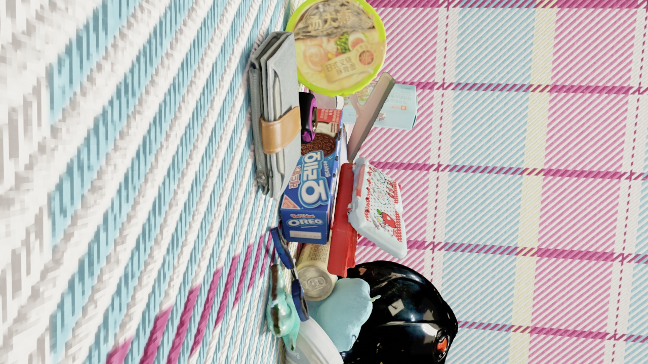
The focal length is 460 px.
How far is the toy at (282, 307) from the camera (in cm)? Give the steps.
Endpoints: (270, 269), (296, 344)
Actual span ≈ 8.4 cm
Span in pixels = √((296 - 270)² + (344 - 269)²) = 79 px
Depth = focal length · actual span / span in pixels = 460 · 8.4 / 79 = 48.9 cm
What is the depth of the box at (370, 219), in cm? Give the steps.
Endpoints: (360, 158), (345, 276)
Actual span ≈ 15.7 cm
Span in pixels = √((360 - 345)² + (276 - 158)²) = 119 px
Depth = focal length · actual span / span in pixels = 460 · 15.7 / 119 = 60.7 cm
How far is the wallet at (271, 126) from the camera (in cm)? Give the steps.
Endpoints: (270, 34), (279, 198)
Actual span ≈ 15.1 cm
Span in pixels = √((279 - 270)² + (198 - 34)²) = 164 px
Depth = focal length · actual span / span in pixels = 460 · 15.1 / 164 = 42.4 cm
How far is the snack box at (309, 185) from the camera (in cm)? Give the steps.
Endpoints: (329, 109), (300, 242)
Actual span ≈ 17.6 cm
Span in pixels = √((329 - 300)² + (242 - 109)²) = 136 px
Depth = focal length · actual span / span in pixels = 460 · 17.6 / 136 = 59.5 cm
